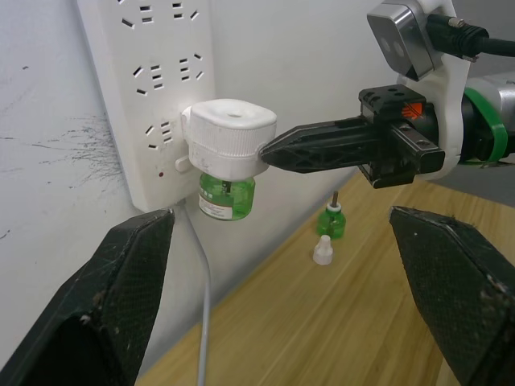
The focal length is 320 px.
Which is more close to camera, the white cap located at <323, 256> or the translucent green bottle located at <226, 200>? The translucent green bottle is closer to the camera.
